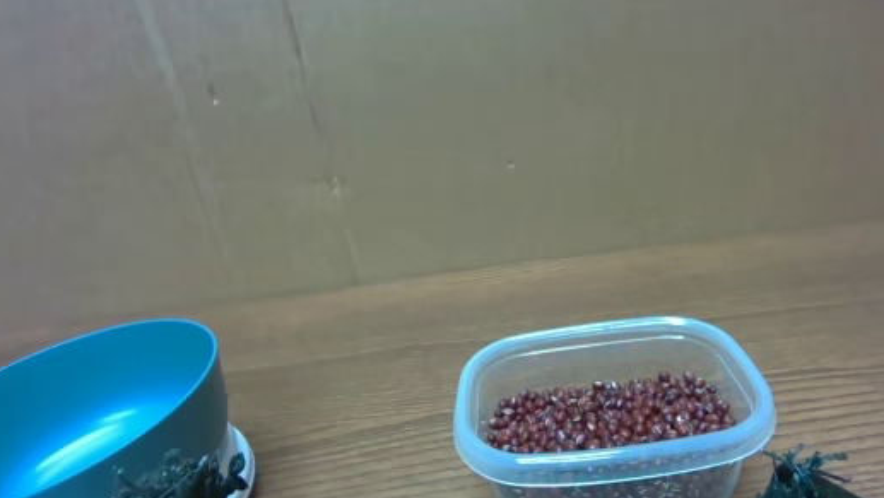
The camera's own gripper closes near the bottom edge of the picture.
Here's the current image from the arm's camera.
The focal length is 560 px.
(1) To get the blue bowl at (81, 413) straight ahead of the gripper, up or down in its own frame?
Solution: down
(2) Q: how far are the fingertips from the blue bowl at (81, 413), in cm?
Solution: 38.9 cm
